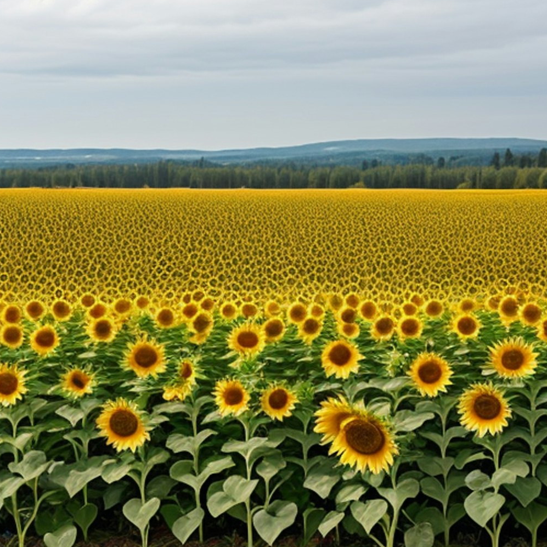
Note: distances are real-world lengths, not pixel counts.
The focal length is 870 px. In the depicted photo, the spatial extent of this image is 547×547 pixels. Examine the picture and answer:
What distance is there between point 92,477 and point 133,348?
0.91 meters

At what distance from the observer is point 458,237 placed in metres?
24.0

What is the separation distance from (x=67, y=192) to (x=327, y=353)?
1233 inches

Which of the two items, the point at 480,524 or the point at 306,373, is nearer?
the point at 480,524

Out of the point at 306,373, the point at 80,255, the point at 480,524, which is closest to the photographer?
the point at 480,524

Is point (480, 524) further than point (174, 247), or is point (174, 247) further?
point (174, 247)

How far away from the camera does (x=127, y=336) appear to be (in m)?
6.45

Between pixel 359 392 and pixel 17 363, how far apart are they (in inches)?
90.8

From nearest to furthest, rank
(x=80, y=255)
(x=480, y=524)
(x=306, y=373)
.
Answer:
(x=480, y=524) < (x=306, y=373) < (x=80, y=255)

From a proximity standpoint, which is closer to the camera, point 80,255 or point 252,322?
point 252,322

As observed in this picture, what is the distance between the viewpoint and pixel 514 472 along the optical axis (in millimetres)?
5222

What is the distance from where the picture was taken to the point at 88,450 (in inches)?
235

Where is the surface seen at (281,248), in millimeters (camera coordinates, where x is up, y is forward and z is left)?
(653, 22546, -199)

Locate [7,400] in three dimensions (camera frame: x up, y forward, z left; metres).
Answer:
(-0.82, 5.65, 1.72)

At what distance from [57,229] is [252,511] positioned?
22.1 meters

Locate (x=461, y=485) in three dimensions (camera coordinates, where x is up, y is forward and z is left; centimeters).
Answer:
(-130, 535, -115)

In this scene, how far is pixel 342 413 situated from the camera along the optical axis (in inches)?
187

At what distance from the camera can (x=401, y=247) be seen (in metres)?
22.2

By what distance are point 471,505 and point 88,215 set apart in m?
23.9

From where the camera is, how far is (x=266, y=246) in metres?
23.1

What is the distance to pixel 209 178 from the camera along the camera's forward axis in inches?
2935

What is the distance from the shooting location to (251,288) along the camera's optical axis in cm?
1825

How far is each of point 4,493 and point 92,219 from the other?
22.3m
